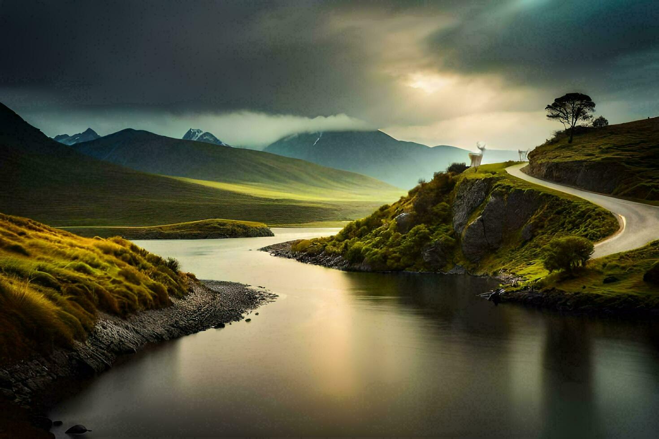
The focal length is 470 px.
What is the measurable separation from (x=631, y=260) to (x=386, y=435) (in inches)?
1071

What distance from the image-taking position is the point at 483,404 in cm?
1716

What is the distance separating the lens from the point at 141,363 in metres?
21.9

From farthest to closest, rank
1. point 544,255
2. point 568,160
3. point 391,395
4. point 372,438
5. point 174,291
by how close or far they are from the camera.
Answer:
point 568,160
point 544,255
point 174,291
point 391,395
point 372,438

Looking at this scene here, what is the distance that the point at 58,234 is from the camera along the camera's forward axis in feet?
109

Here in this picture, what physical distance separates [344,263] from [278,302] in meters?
25.5

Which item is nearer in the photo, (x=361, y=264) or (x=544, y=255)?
(x=544, y=255)

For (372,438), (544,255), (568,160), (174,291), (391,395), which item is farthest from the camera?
(568,160)

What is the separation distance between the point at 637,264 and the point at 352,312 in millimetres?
20222

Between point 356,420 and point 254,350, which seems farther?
point 254,350

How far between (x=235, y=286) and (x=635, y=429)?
36411mm

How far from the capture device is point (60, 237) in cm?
3184

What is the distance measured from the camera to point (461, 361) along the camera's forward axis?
2230cm

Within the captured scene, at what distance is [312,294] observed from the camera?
1704 inches

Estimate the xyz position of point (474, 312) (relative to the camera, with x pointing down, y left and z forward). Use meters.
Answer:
(6.56, -10.21, 32.81)

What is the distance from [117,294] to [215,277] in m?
28.4

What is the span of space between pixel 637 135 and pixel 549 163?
52.8ft

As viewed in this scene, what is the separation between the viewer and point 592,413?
16297 mm

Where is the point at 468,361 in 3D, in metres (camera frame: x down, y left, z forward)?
(6.76, -6.59, 22.22)

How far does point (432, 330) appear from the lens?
2877 centimetres

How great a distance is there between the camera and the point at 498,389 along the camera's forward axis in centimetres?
1858

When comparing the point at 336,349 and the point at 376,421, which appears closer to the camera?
the point at 376,421

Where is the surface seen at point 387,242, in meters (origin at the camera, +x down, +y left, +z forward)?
(3.07, -7.67, 62.25)
